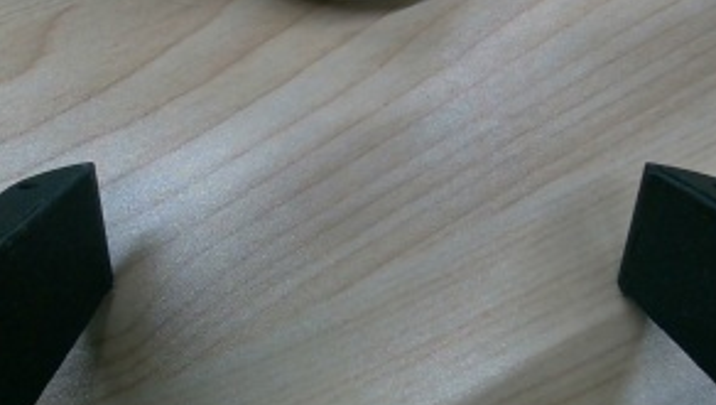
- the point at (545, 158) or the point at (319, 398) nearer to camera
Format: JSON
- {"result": "point at (319, 398)"}
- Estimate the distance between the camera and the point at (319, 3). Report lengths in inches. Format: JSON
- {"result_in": 5.5}
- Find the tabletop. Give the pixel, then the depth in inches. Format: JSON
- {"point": [354, 192], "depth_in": 4.7}
